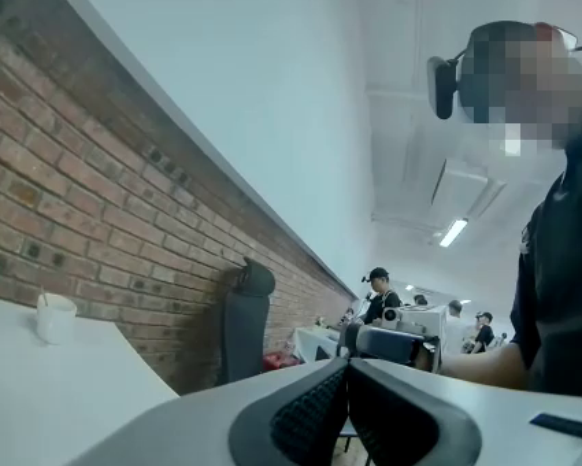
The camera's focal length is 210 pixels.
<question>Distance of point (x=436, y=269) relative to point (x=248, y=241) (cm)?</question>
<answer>379.8cm</answer>
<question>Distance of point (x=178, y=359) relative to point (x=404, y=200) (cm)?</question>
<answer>343.4cm</answer>
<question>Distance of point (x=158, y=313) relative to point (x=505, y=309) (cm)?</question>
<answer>481.7cm</answer>
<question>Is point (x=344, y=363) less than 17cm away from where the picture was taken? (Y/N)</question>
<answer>Y</answer>
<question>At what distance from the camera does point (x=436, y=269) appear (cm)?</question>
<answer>327.9cm</answer>
